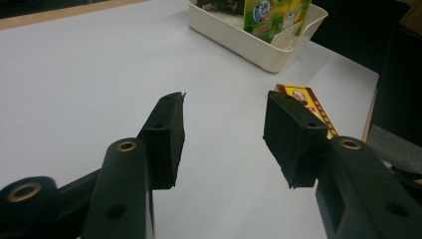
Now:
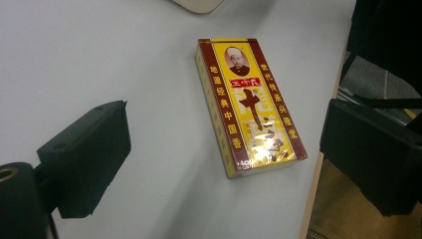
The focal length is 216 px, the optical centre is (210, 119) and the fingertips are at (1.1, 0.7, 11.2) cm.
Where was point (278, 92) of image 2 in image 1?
[326, 116]
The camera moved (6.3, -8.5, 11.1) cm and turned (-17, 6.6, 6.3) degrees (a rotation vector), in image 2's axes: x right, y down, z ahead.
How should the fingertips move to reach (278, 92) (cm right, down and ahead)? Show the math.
Same point in image 1: (326, 116)
Lens distortion: small
Corrected for the turn = (326, 116) rotated by (17, -6.6, -6.3) degrees = (297, 40)
Shift in y = 40 - 92 = -52 px
Pixels from centre = 40 - 119 = -79 px
Depth = (focal length * move down - pixels from centre * move ahead) / shift = (216 * (-8.5) - (-79) * 11.1) / (-52) = (-1836 - (-876.9)) / (-52) = -959.1 / (-52) = 18.4 cm
Right of the camera = (x - centre x) * depth / focal length = (278 - 210) * 18.4 / 216 = 5.8 cm
Down from the camera = (y - centre y) * depth / focal length = (92 - 119) * 18.4 / 216 = -2.3 cm
From the fingertips = (right, down, depth) - fingertips = (5.8, -2.3, 18.4) - (1.1, 0.7, 11.2) = (4.7, -3.0, 7.2) cm
Between the fingers? no
